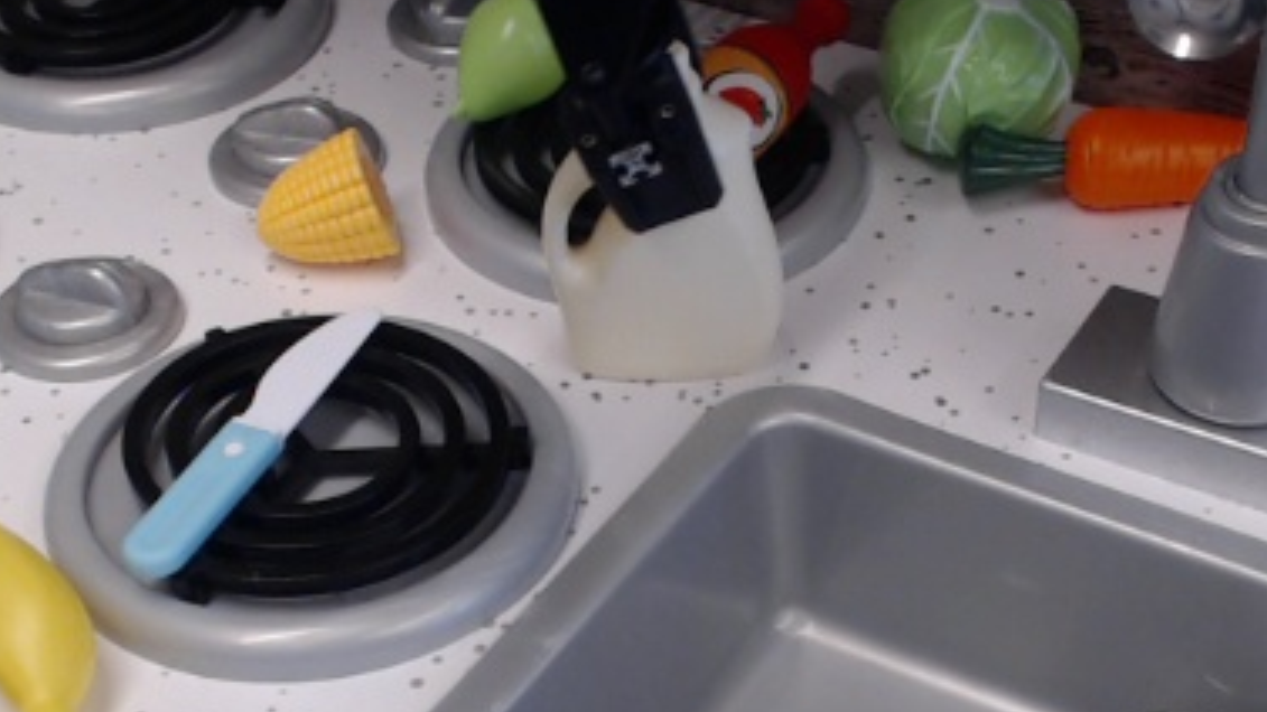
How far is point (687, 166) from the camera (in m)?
0.506
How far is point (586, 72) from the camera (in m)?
0.459
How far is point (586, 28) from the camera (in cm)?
46.6
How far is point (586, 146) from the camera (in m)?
0.483
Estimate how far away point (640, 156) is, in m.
0.475
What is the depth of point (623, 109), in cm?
46.6
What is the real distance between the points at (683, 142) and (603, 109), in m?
0.029
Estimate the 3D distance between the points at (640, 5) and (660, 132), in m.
0.031
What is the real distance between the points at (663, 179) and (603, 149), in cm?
2.7
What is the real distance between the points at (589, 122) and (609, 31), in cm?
2.3
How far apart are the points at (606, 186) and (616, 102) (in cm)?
3.5
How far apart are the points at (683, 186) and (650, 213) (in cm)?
1.2
